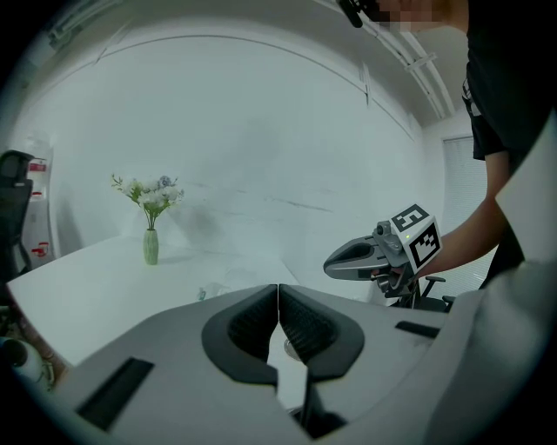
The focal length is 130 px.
### How far away does the spot at pixel 352,265 sit from the point where this was shot?
190 mm.

### Depth estimate for the spot at pixel 365,246, please.
220 mm.

### does the spot at pixel 350,216 exceed 600 mm in distance from the camera
Reply YES or NO.
YES.

### Is the spot at pixel 196,138 nearer than 900 mm to the camera or not? Reply YES or NO.
YES.

### Which one's nearer, the spot at pixel 188,204 or the spot at pixel 352,140?
The spot at pixel 188,204.

### Estimate the distance between the camera and the spot at pixel 246,184.
625 mm.

### What's the 3D distance the spot at pixel 365,246 to the spot at pixel 350,216?
700 mm.

### In the actual world, the spot at pixel 352,140 is how far from the spot at pixel 196,138?
949 mm.

